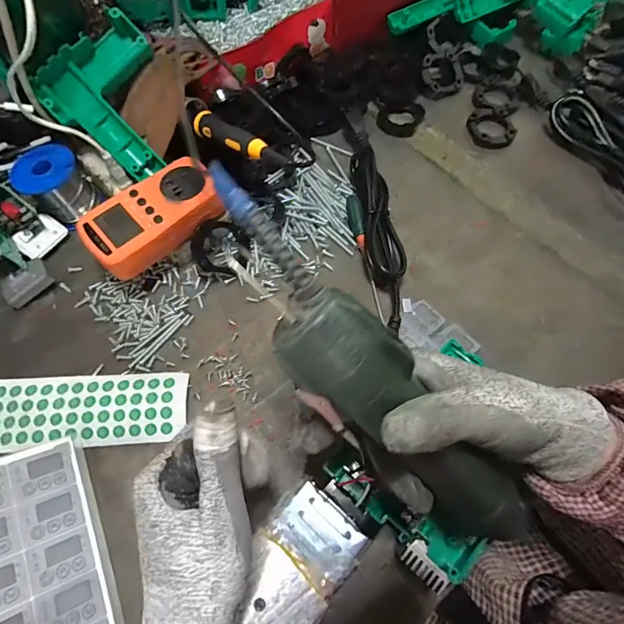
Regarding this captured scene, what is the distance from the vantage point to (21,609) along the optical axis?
28.0 cm

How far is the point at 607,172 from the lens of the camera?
45.0cm

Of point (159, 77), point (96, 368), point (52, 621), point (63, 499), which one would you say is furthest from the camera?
point (159, 77)

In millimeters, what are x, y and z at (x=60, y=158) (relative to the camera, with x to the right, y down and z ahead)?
(-252, -154, 411)

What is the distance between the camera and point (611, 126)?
46.6 centimetres

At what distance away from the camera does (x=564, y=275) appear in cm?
40.2

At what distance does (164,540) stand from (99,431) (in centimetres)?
17.5

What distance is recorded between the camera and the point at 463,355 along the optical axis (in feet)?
1.142

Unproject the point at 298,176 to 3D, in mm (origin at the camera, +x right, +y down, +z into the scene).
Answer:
(-15, -150, 457)

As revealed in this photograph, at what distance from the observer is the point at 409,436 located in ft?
0.631

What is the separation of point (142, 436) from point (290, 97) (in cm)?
38.3

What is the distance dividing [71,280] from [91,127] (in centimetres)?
15.2

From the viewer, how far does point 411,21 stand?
548 millimetres

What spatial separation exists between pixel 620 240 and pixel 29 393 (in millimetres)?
581

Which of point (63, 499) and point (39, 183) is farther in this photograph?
point (39, 183)

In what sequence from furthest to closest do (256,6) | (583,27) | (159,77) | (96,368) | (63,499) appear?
(583,27) > (256,6) > (159,77) > (96,368) > (63,499)

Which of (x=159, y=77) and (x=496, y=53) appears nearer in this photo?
(x=159, y=77)

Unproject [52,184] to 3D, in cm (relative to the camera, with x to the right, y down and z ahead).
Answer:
(-25.9, -12.8, 41.0)

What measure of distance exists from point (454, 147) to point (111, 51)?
384 mm

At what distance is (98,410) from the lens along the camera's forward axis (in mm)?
346

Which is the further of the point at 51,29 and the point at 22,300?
the point at 51,29

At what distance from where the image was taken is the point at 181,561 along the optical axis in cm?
19.8

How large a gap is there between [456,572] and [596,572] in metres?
0.221
